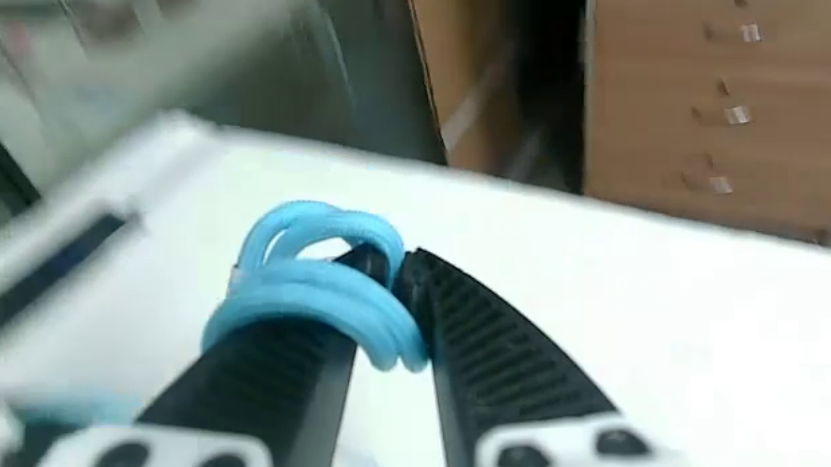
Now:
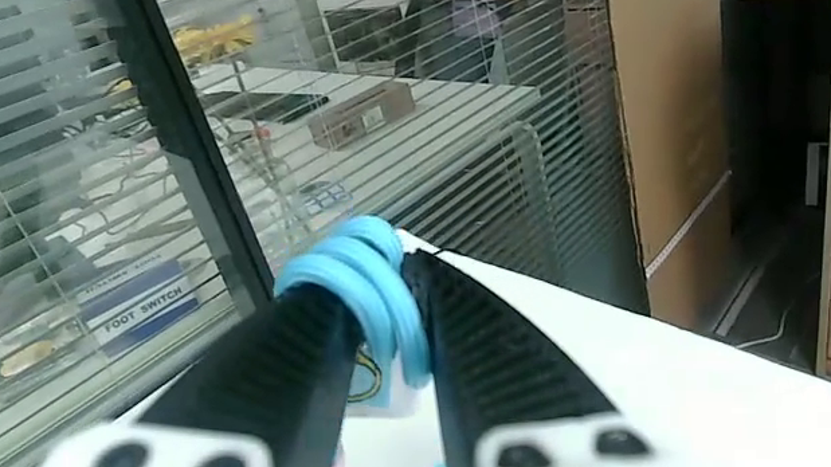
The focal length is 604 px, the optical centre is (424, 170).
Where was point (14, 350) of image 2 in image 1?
out of view
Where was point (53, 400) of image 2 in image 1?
out of view
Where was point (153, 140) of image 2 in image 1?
out of view
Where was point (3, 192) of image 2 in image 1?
out of view
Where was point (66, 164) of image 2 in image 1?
out of view
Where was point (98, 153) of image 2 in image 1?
out of view
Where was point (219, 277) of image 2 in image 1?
out of view
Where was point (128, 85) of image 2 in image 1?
out of view
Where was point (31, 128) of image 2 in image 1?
out of view
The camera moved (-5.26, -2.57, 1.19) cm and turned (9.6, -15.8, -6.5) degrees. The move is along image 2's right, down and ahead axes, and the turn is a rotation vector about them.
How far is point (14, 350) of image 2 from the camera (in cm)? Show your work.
Same point in image 1: out of view, so can't triangulate
Depth ≈ 60.2 cm
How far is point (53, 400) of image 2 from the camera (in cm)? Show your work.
Same point in image 1: out of view, so can't triangulate
Depth ≈ 62.8 cm
